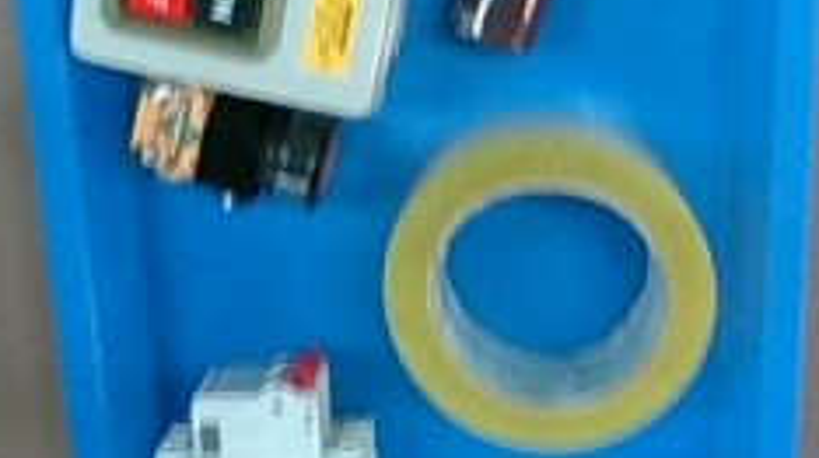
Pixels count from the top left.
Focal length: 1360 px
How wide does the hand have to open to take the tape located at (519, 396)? I'd estimate 11.3 cm.
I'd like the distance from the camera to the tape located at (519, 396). It's roughly 48.5 cm from the lens.
